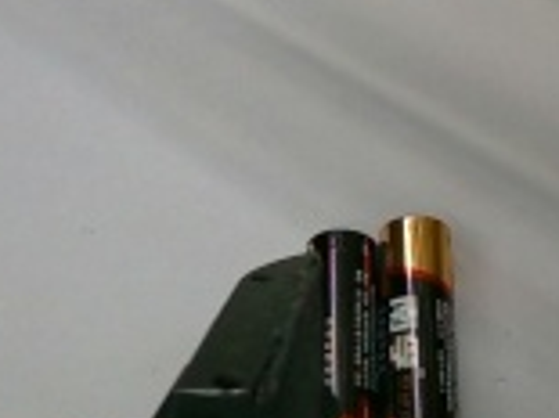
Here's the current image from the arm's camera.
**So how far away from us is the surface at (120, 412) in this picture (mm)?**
154 millimetres

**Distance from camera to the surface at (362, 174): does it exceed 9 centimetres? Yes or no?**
yes

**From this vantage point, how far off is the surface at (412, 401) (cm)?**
13.4 centimetres

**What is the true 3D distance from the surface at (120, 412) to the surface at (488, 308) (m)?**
0.073 metres

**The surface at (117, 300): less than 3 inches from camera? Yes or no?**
no

